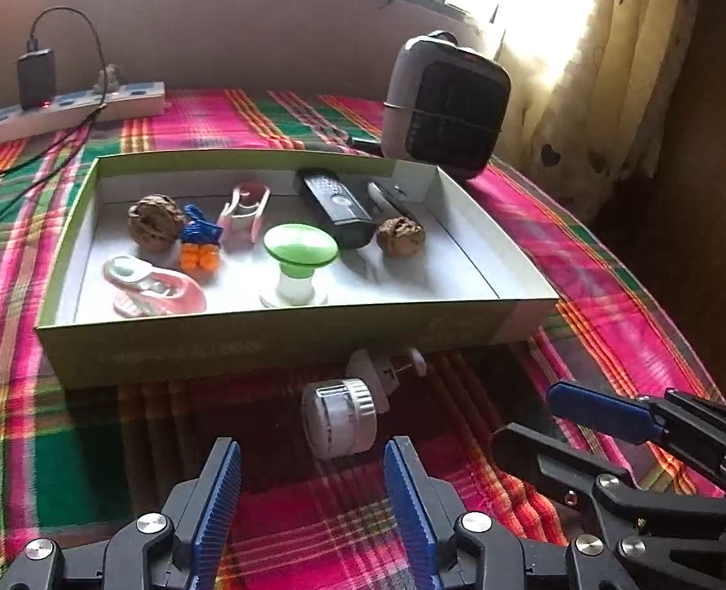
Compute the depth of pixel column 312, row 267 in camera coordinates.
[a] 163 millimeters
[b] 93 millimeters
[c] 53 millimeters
a
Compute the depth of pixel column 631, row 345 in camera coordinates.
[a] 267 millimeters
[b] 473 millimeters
a
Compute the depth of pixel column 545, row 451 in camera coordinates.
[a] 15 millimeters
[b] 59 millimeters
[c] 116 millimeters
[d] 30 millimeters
c
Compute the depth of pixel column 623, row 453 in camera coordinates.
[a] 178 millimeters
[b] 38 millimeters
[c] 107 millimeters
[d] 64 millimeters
a
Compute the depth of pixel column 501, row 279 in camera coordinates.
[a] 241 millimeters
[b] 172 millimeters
a
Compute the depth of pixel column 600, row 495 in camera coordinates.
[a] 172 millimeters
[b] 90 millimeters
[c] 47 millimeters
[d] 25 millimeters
b
